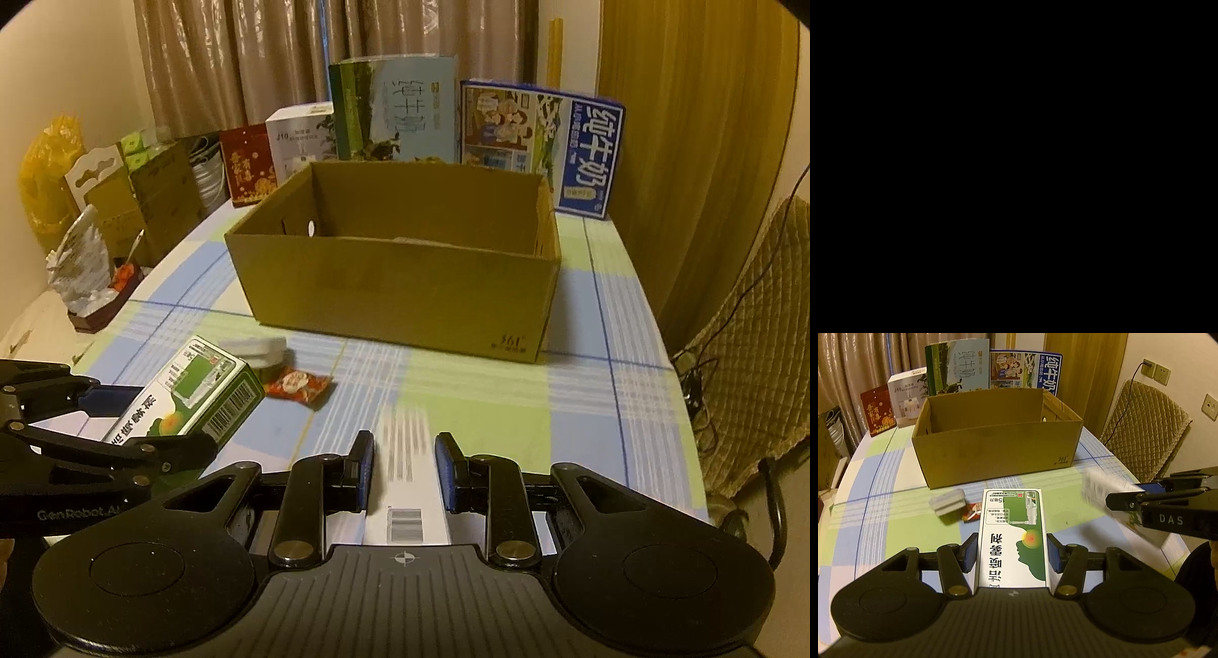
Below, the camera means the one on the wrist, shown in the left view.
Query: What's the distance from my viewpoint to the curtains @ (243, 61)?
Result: about 1142 mm
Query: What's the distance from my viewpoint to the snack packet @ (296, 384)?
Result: about 353 mm
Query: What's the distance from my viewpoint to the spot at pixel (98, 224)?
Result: about 947 mm
